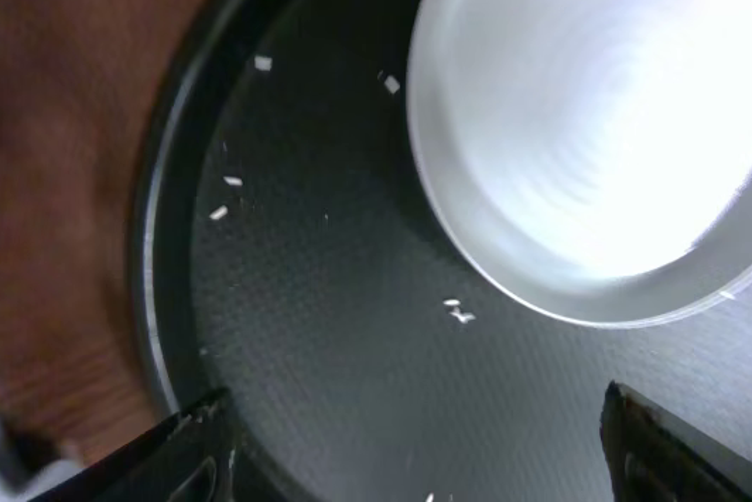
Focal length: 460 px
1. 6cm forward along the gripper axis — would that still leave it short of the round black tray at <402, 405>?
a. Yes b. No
a
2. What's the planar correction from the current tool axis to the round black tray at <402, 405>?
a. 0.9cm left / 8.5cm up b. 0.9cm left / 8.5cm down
b
